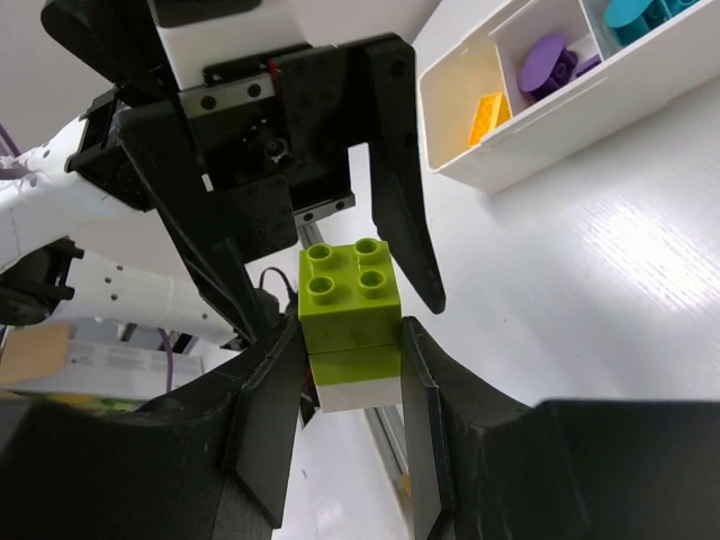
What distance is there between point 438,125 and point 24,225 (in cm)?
39.6

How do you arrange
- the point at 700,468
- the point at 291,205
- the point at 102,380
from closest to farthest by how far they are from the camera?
the point at 700,468, the point at 291,205, the point at 102,380

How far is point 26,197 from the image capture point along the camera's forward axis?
30.5cm

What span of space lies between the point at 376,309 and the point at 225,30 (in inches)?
5.06

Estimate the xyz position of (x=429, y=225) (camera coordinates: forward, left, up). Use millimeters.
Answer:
(562, -75, 52)

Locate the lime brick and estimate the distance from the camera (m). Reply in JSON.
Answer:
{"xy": [347, 295], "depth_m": 0.139}

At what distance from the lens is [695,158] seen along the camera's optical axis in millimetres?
353

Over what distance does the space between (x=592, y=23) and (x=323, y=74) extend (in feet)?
1.032

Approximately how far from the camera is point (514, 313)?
0.438 m

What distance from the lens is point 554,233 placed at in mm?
429

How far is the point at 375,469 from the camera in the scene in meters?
0.515

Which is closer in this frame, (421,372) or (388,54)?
(421,372)

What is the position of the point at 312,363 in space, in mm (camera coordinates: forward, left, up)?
(148, 19, -33)

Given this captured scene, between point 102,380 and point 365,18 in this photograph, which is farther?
point 102,380

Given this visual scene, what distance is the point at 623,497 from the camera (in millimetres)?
30

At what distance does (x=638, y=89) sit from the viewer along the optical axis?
35.7 cm

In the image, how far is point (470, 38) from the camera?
0.459 m

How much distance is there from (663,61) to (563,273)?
0.186m
